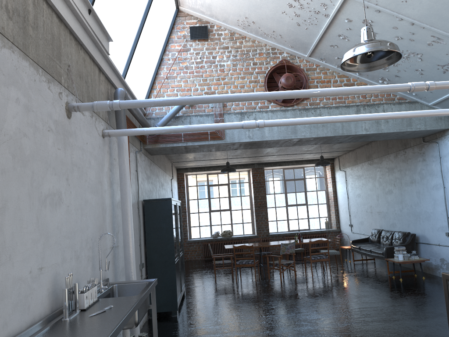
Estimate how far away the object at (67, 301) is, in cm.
334.9
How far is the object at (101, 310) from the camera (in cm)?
340.9
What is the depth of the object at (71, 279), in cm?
339.0
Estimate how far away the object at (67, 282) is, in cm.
330.8
